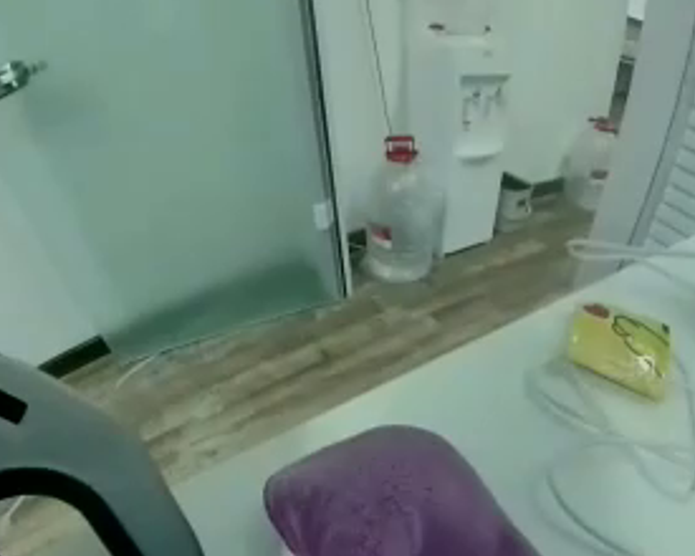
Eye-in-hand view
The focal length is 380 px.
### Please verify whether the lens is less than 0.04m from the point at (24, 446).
No.

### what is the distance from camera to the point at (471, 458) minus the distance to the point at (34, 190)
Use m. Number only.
-0.78

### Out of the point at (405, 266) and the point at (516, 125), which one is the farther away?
point at (516, 125)

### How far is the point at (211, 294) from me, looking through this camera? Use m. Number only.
1.29

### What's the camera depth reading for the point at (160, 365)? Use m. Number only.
1.34

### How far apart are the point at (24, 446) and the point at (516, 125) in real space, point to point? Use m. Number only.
2.26

